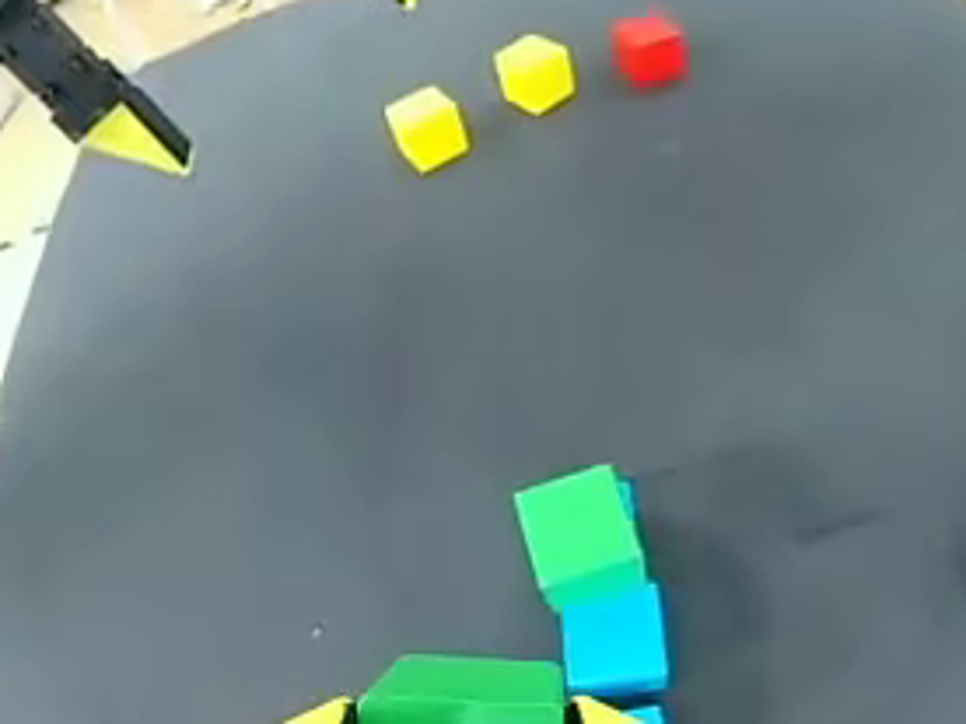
Prompt: Is the green cube @ 586,554's width under 0.6 inches? Return a boolean.
Response: False

